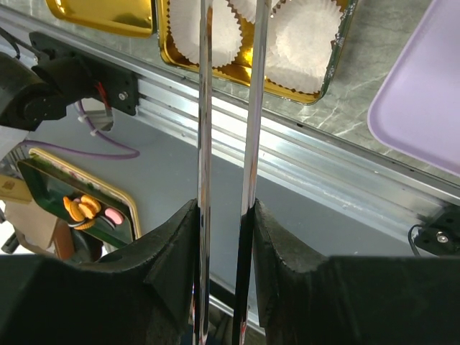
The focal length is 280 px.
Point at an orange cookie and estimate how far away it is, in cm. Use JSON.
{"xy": [87, 199], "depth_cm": 62.7}
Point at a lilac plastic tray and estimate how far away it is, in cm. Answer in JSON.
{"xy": [414, 111], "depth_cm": 26.0}
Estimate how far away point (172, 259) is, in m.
0.083
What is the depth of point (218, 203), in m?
0.468
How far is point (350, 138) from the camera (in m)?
0.305
